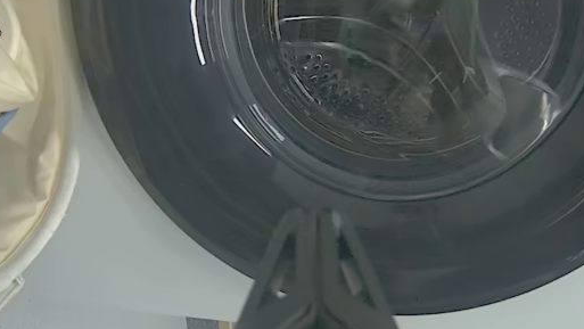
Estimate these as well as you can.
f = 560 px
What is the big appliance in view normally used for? It is used for washing clothes and other laundry.
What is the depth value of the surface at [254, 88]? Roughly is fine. 48 cm
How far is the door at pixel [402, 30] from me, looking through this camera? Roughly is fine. 45 cm
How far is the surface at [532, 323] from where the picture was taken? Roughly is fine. 49 cm
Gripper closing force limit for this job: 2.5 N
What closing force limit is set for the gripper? 2.5 N
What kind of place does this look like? It looks like a laundry area.
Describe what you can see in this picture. A front-loading washing machine with a dark round door fills most of the view, and part of its drum shows through the glass. A cream-coloured container or basket with a pale rim is partly in view on the left. Dark gripper fingers reach in from the bottom edge.
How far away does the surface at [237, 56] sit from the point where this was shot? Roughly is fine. 47 cm
